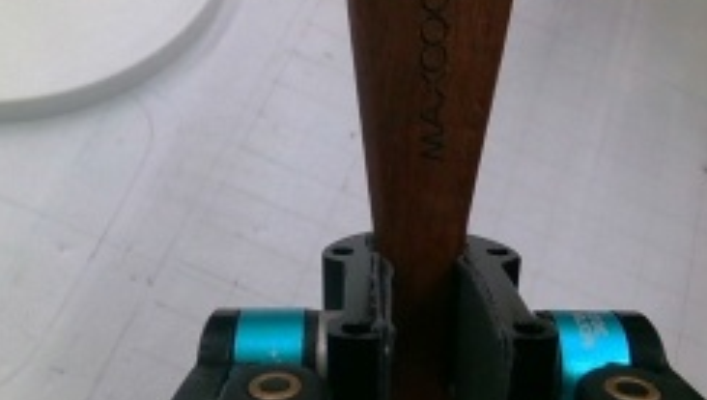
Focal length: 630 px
1. Is the distance from the camera to the point at [85, 328] greater than the distance to the point at [421, 204]? Yes or no?
yes
2. Is the distance from the camera to the point at [198, 308] greater than the distance to the wooden spoon seen at [436, 85]? Yes or no?
yes
3. Is the distance from the camera to the point at [62, 282] greater than the distance to the point at [114, 27]? Yes or no?
no
4. Is the distance from the camera to the point at [549, 15] greater than the distance to the point at [415, 340]? Yes or no?
yes
5. What's the distance between the point at [421, 204] and the wooden spoon seen at [436, 85]?
It comes to 0.6 in.
6. Please estimate how far the point at [415, 340] lies from the point at [114, 27].
Approximately 9.4 in.
7. Compute the norm of the vector from the point at [549, 15] to the point at [62, 282].
I get 10.9 in.
